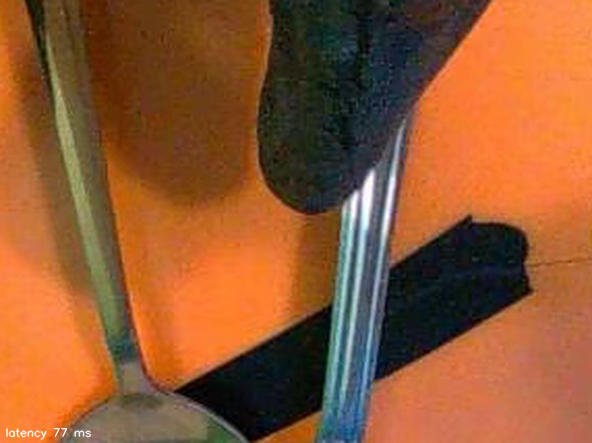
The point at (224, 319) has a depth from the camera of 13.7 centimeters.
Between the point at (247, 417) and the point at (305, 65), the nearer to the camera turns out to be the point at (305, 65).
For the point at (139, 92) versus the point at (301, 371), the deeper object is the point at (301, 371).
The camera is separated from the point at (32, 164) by 12.1 centimeters.
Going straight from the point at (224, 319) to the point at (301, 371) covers 1.6 centimeters.
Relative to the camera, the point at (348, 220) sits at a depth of 12.6 centimeters.
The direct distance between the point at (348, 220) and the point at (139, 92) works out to 3.6 centimeters.
